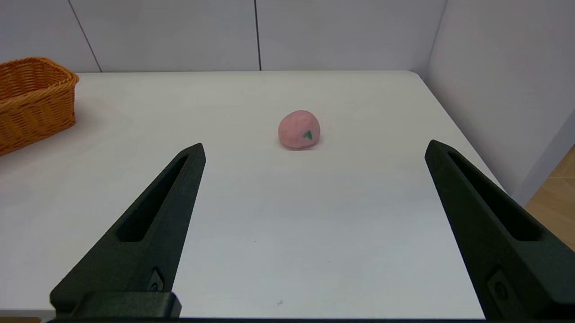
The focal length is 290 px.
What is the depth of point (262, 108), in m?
0.53
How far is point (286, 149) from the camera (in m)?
0.43
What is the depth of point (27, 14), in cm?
60.9
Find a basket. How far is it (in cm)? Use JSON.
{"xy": [31, 103], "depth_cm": 42.5}
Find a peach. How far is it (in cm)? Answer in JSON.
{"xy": [299, 128], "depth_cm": 40.9}
